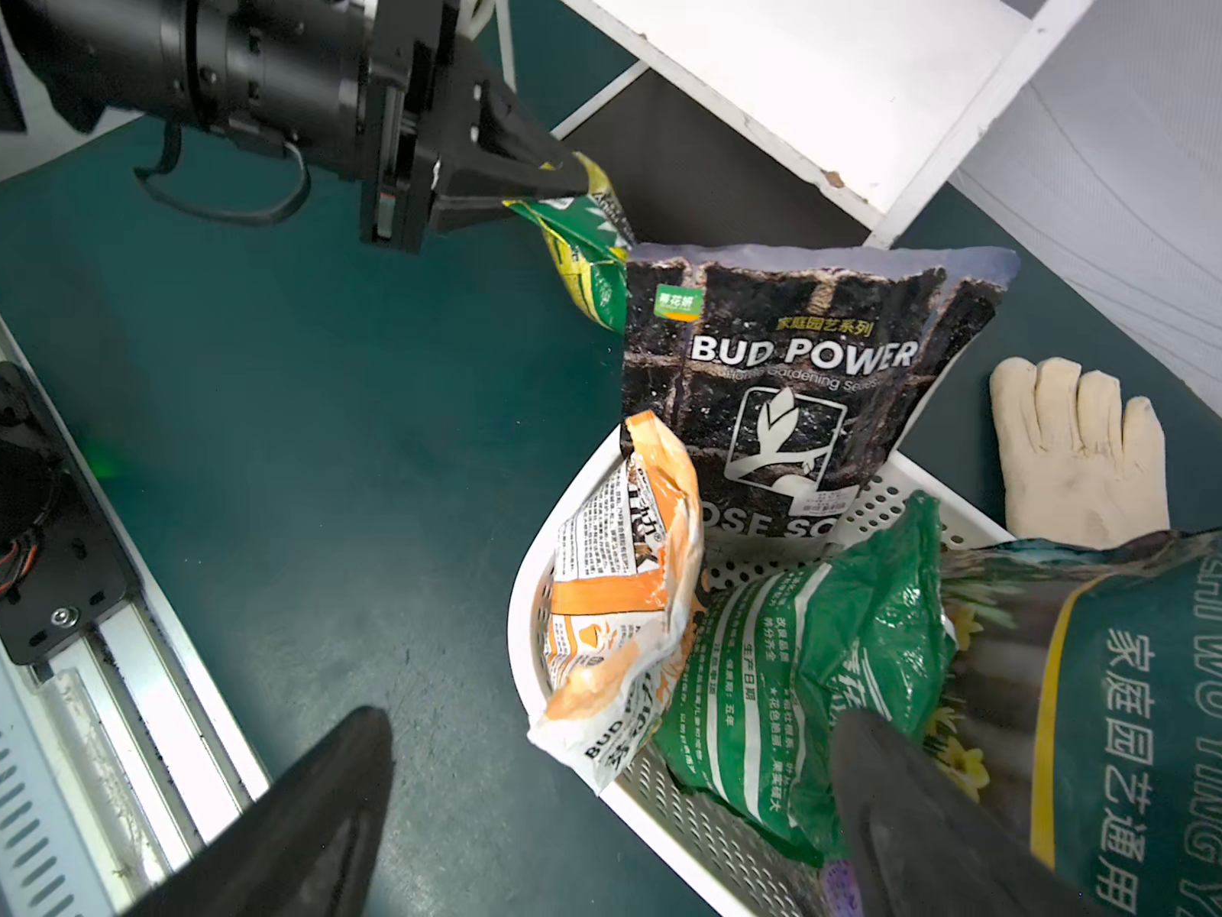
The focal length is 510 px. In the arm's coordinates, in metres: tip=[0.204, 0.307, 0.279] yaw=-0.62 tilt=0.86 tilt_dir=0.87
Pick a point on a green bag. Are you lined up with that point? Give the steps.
Green bag: at (829, 638)
Spot straight below the gripper: (581, 713)
Offset right in the picture ≈ 0.102 m
Offset up in the picture ≈ 0.025 m
Picture right, in the arm's axes = (cos(yaw), sin(yaw)) = (cos(-0.62), sin(-0.62)) = (0.814, -0.581)
Picture up, in the arm's axes = (-sin(yaw), cos(yaw)) = (0.581, 0.814)
Move = offset right × picture right + offset up × picture up = 0.102 × (0.814, -0.581) + 0.025 × (0.581, 0.814) = (0.098, -0.039) m
Target = tip + move = (0.204, 0.307) + (0.098, -0.039) = (0.302, 0.268) m
Distance to move = √(0.098² + (-0.039)²) = 0.105 m
Lined up (within 0.02 m)? 0.105 ≥ 0.02, so no
